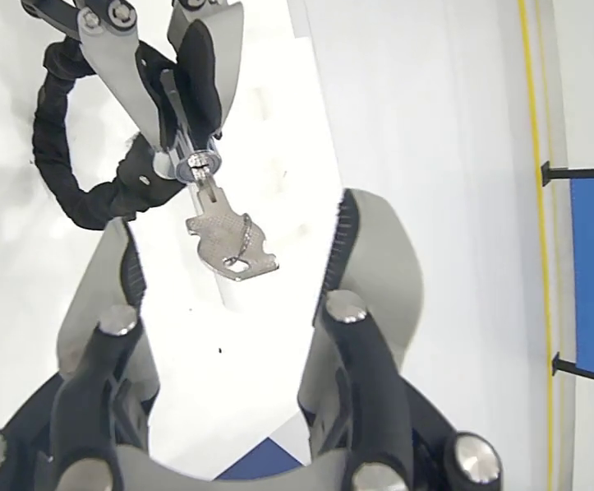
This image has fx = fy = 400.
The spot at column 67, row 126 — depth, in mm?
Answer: 359
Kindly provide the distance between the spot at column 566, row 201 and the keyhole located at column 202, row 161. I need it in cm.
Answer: 345.5
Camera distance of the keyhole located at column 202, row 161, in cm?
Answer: 15.5
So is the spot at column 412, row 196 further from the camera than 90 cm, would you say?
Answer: yes
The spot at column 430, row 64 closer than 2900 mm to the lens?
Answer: yes
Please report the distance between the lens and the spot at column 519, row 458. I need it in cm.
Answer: 297.7
